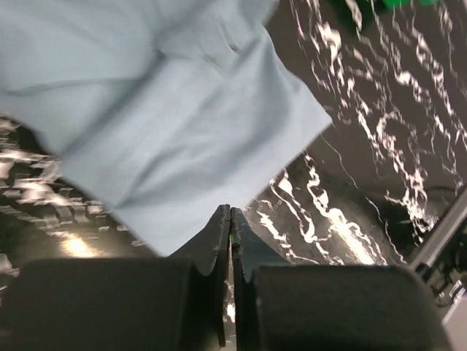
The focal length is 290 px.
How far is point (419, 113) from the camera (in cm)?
42.6
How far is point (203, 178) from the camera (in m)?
0.277
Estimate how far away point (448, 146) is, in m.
0.461
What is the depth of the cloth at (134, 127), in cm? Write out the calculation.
Physical size ≈ 27.6 cm
Opposite edges: (29, 127), (324, 127)
Size in the image = 324 - 29 = 295 px
Depth = focal length * physical size / size in the image = 290 * 27.6 / 295 = 27.1 cm
